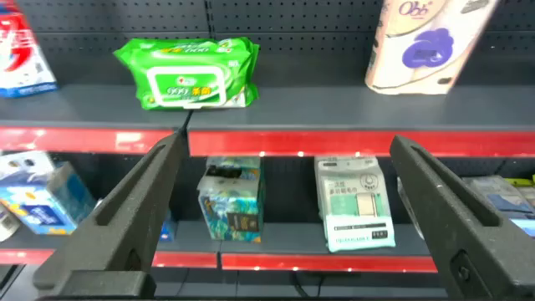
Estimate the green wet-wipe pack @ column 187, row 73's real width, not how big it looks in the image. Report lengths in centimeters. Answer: About 11.2 cm.
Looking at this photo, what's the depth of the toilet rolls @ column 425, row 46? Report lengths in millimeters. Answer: About 444 mm.
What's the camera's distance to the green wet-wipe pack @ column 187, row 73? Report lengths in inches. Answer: About 16.8 in.
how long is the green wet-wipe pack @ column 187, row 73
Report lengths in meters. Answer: About 0.193 m.
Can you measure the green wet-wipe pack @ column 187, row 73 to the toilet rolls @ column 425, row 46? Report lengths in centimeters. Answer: About 38.3 cm.
